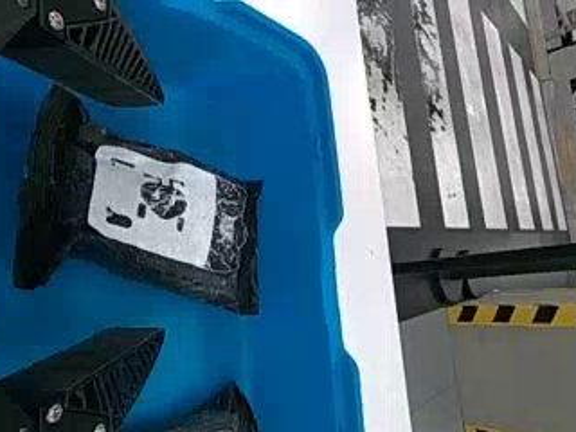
<question>So how far away from us is pixel (420, 395) in this picture?
[A] 1.78 metres [B] 3.75 metres [C] 2.58 metres [D] 1.23 metres</question>
<answer>A</answer>
<question>For this image, determine the depth of the labelled packet at (171, 211).
[A] 0.19 metres [B] 0.13 metres [C] 0.29 metres [D] 0.09 metres</question>
<answer>A</answer>
<question>Hey, which is nearer the camera, pixel (418, 150) or pixel (560, 83)?
[A] pixel (560, 83) [B] pixel (418, 150)</question>
<answer>B</answer>
<question>Which is closest to the camera between pixel (395, 134) and pixel (218, 245)?
[A] pixel (218, 245) [B] pixel (395, 134)</question>
<answer>A</answer>
<question>Find the distance between pixel (395, 224) and the camera.
[A] 3.93 metres [B] 5.64 metres [C] 2.74 metres [D] 1.91 metres</question>
<answer>D</answer>
<question>How much distance separates the camera from pixel (569, 22)?
[A] 3.41 metres [B] 2.12 metres [C] 5.49 metres</question>
<answer>C</answer>
